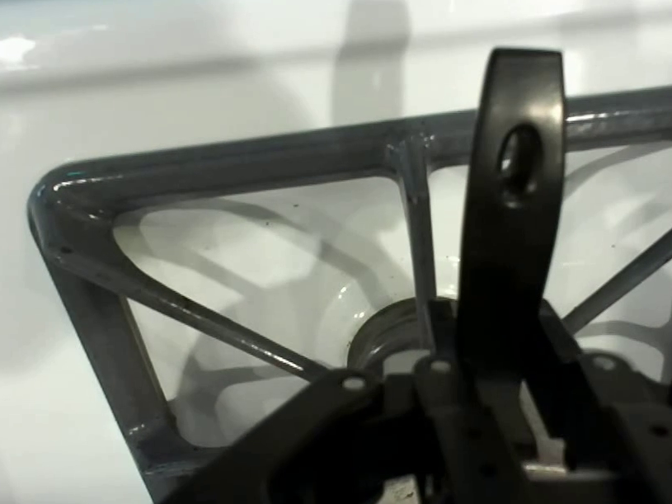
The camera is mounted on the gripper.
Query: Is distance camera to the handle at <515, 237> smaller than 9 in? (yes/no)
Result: Yes
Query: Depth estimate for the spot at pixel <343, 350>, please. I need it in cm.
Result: ~27.8 cm
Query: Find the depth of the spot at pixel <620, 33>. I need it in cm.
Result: ~18.8 cm
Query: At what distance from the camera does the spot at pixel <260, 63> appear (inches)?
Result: ~7.6 in
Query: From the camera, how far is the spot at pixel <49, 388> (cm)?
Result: ~26.1 cm
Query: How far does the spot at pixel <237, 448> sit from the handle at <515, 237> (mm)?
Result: ~71 mm
